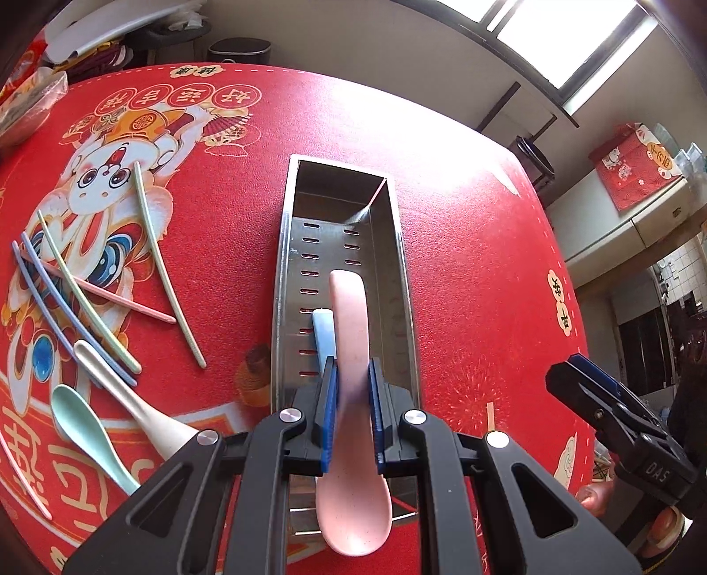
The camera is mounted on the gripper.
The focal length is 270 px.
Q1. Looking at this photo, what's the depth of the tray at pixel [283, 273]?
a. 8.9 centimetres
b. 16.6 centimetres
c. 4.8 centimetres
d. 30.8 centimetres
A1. b

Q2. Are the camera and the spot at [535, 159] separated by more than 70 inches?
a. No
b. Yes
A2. a

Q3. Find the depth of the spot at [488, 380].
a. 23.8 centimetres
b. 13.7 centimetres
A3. a

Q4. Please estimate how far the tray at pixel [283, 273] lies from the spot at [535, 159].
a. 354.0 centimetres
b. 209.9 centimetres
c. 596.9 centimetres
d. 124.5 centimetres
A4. d

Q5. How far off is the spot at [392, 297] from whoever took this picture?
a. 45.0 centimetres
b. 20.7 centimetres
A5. b

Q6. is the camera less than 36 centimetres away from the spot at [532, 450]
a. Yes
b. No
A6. a

